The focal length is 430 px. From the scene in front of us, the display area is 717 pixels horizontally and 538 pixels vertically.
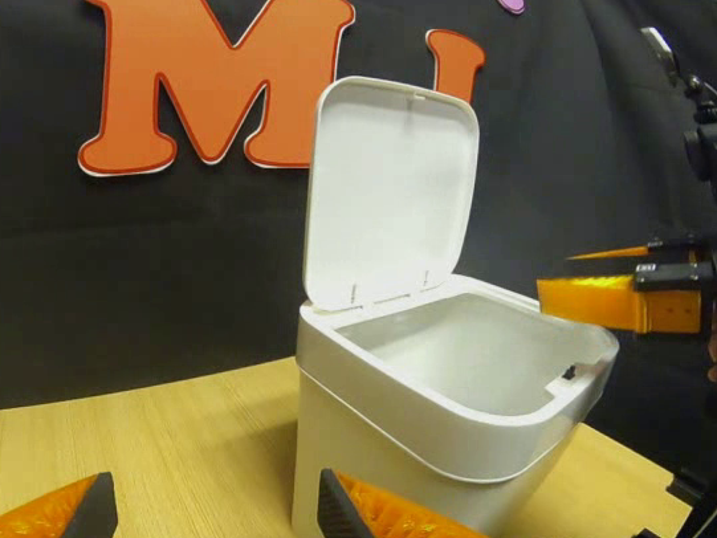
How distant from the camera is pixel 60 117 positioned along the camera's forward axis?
35.6cm

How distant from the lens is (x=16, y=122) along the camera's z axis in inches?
12.76

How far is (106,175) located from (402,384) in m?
0.41

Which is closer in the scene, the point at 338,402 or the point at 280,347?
the point at 338,402

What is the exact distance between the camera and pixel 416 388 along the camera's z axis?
0.744 ft

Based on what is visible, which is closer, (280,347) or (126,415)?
(126,415)

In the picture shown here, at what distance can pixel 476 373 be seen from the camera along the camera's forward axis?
422 mm

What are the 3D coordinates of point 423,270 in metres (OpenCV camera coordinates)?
(0.063, 0.001, 0.407)

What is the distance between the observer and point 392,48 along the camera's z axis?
0.62 metres

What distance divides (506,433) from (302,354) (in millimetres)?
171

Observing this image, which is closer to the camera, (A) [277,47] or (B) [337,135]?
(B) [337,135]

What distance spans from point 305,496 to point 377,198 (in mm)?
321

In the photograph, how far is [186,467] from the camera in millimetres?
460

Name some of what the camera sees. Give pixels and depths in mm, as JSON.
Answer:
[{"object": "bin", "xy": [427, 439], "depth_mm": 221}, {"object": "wooden table", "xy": [188, 477], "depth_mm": 445}]

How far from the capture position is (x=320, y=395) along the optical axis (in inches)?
12.18

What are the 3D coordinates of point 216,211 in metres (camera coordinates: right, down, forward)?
(-0.184, -0.089, 0.536)

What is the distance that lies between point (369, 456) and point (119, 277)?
1.324 ft

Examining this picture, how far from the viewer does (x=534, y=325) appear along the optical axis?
0.37 meters
